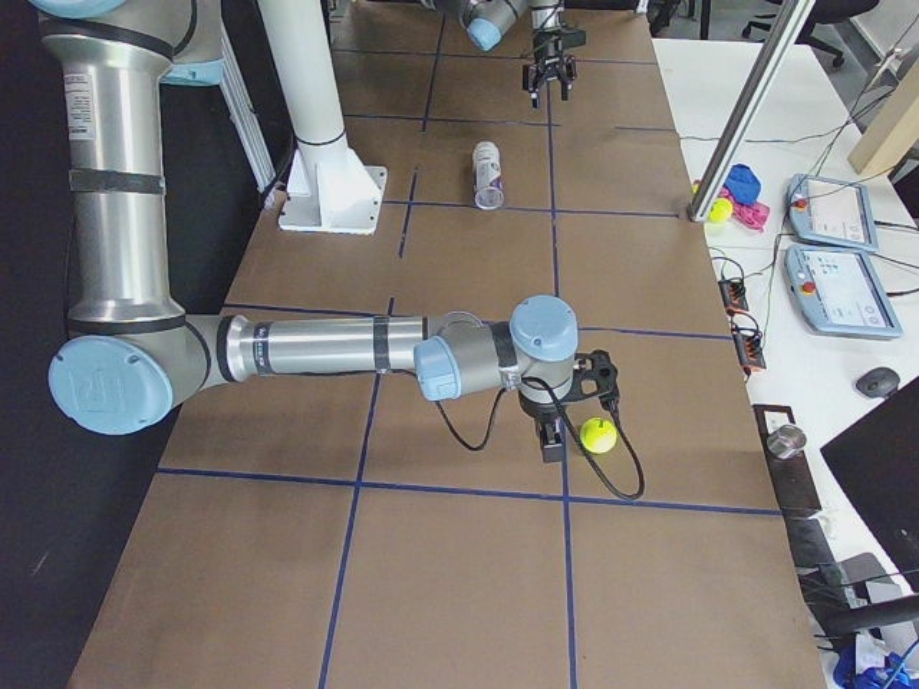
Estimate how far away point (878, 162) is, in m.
1.68
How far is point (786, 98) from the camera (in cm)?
197.5
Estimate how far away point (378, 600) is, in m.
0.91
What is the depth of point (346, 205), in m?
1.44
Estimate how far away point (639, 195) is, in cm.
150.0
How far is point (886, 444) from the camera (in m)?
0.86
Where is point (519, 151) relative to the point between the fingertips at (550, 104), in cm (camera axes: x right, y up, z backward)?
-5.2, -3.1, -25.8
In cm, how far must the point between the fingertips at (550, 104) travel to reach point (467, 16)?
29.9
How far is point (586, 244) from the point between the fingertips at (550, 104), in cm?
37.0
